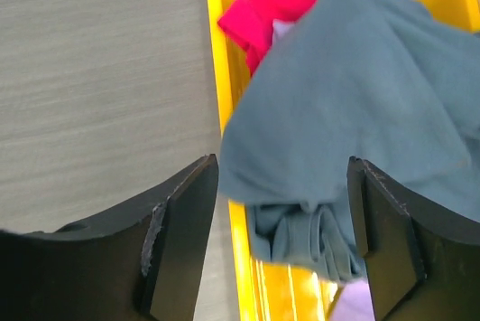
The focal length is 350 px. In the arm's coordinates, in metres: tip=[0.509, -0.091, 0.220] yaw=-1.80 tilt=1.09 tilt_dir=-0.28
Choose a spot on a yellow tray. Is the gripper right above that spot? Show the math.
Yellow tray: at (283, 300)
Where the gripper would land: (272, 180)
Gap right in the image ≈ 0.017 m
Gap up in the image ≈ -0.105 m
Image right, in the arm's axes = (cos(yaw), sin(yaw)) = (cos(-1.80), sin(-1.80)) = (-0.227, -0.974)
Image up, in the arm's axes = (-sin(yaw), cos(yaw)) = (0.974, -0.227)
Move = gap right × image right + gap up × image up = 0.017 × (-0.227, -0.974) + (-0.105) × (0.974, -0.227) = (-0.106, 0.007) m
Goal = tip + move = (0.509, -0.091) + (-0.106, 0.007) = (0.403, -0.084) m
Length of the move = √((-0.106)² + 0.007²) = 0.106 m
Lined up (within 0.02 m)? 0.106 ≥ 0.02, so no
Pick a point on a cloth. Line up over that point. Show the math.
Cloth: at (372, 80)
Where the gripper would land: (272, 180)
Gap right in the image ≈ 0.062 m
Gap up in the image ≈ 0.062 m
Image right, in the arm's axes = (cos(yaw), sin(yaw)) = (cos(-1.80), sin(-1.80)) = (-0.227, -0.974)
Image up, in the arm's axes = (-sin(yaw), cos(yaw)) = (0.974, -0.227)
Move = gap right × image right + gap up × image up = 0.062 × (-0.227, -0.974) + 0.062 × (0.974, -0.227) = (0.046, -0.074) m
Goal = tip + move = (0.509, -0.091) + (0.046, -0.074) = (0.555, -0.165) m
Length of the move = √(0.046² + (-0.074)²) = 0.087 m
Already lined up (within 0.02 m)? 0.087 ≥ 0.02, so no
